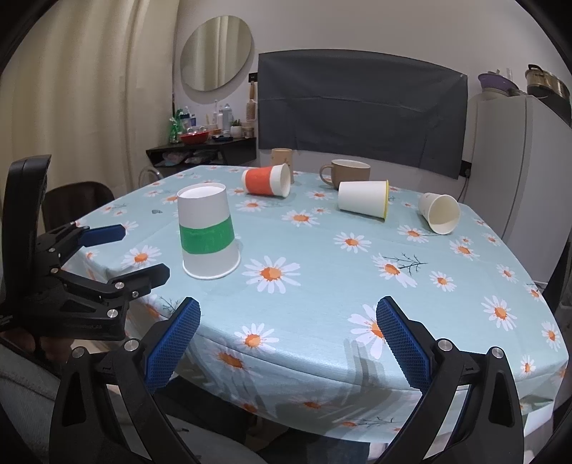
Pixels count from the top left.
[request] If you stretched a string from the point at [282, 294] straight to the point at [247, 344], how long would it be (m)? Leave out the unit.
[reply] 0.067
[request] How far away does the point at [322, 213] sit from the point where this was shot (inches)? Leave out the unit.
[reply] 15.4
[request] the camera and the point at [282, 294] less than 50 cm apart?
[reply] yes
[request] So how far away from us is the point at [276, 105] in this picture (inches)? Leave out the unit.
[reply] 42.2
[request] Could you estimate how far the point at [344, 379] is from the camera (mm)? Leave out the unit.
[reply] 143
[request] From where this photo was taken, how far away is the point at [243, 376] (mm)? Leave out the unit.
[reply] 189
